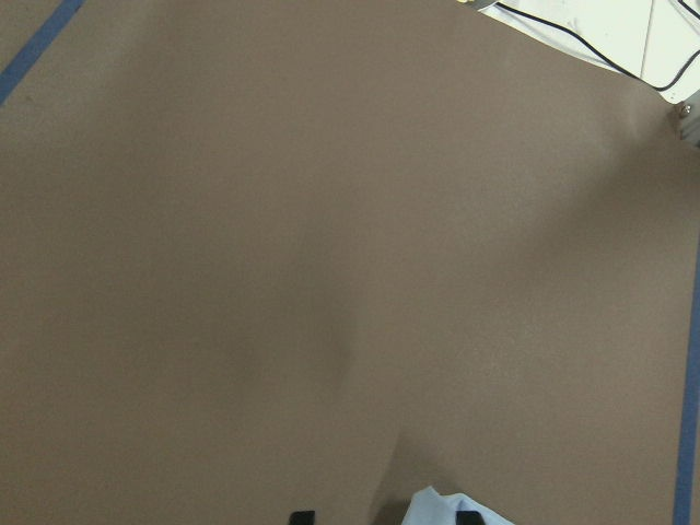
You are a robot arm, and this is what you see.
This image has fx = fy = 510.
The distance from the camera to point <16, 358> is 21.6 cm.
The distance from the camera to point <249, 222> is 25.9 cm.
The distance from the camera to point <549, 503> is 24.4 cm.
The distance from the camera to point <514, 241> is 28.9 cm.
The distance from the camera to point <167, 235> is 24.7 cm.
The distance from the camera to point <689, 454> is 26.9 cm.
